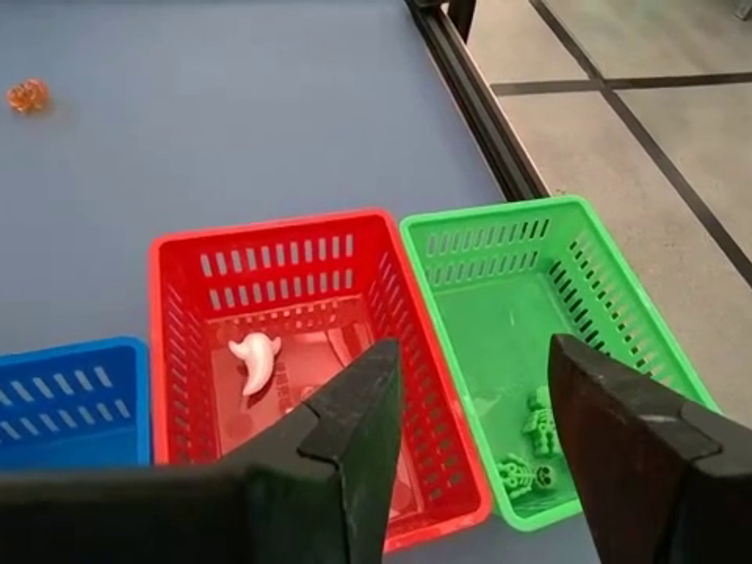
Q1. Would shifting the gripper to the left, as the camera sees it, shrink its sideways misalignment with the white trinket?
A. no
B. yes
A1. B

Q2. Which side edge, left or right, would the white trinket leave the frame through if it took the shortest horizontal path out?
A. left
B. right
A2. A

